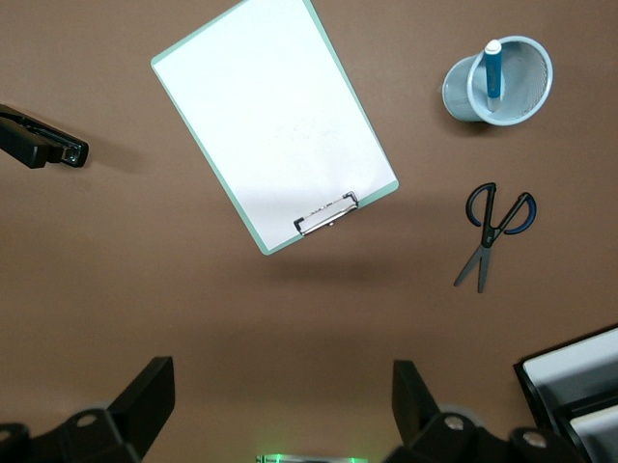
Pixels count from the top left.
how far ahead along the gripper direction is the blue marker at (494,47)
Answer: It's 0.229 m.
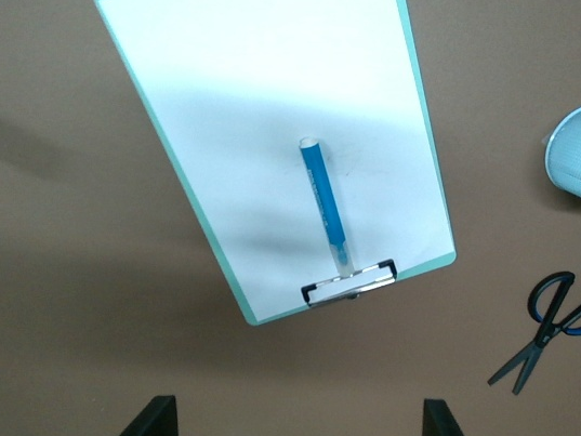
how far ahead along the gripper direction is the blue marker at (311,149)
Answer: It's 0.208 m.
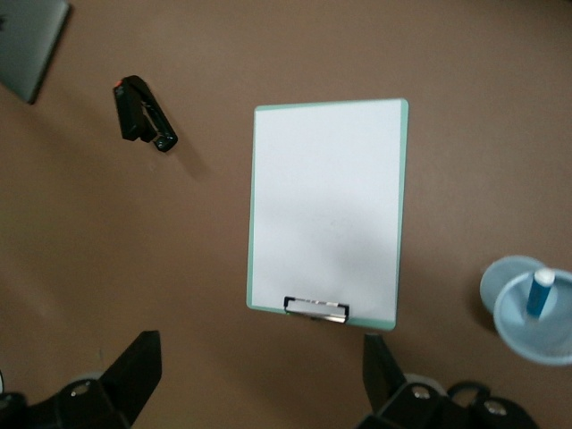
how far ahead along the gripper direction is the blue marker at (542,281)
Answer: It's 0.136 m.
